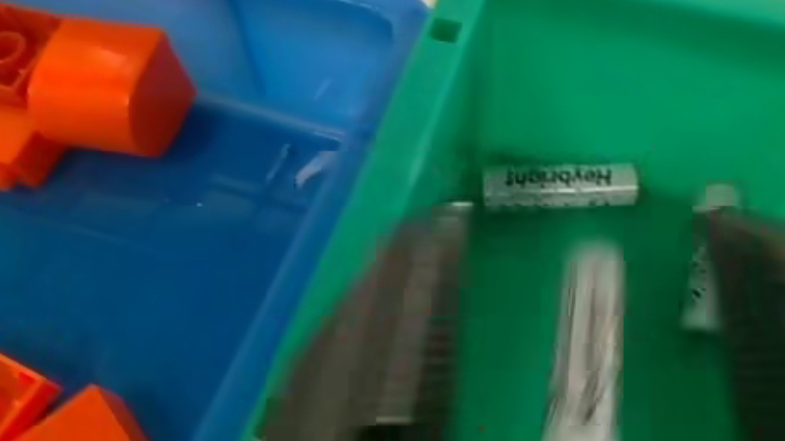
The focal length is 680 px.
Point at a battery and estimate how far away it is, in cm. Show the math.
Pixel: (579, 368)
Endpoints: (551, 372), (618, 375)
Span in pixels = √((618 - 551)² + (375 - 372)²) = 67 px
True span ≈ 1.7 cm
Depth = focal length · true span / span in pixels = 680 · 1.7 / 67 = 17.3 cm
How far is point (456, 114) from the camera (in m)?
0.166
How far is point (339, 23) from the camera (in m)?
0.188
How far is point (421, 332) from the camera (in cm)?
7.0
